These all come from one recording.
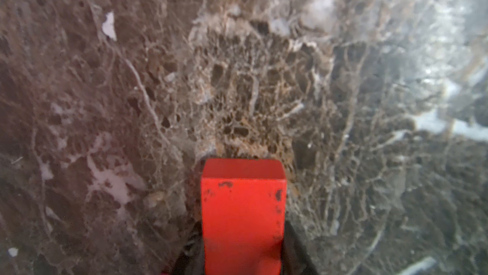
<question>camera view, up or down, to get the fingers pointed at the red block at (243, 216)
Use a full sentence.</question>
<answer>Pointing the TCP at the red block at (243, 216) means moving it in the image up.</answer>
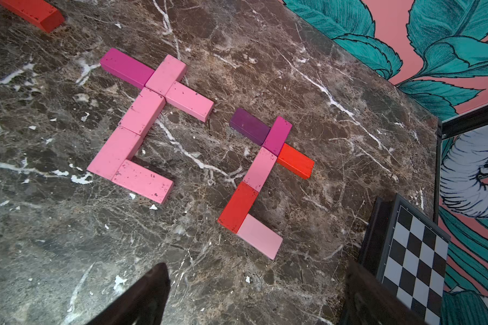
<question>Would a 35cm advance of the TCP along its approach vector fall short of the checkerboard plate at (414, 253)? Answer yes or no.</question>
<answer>no</answer>
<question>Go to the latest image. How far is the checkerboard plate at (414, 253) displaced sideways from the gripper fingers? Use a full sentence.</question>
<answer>Measured sideways from the fingers, the position of the checkerboard plate at (414, 253) is 25.0cm right.</answer>
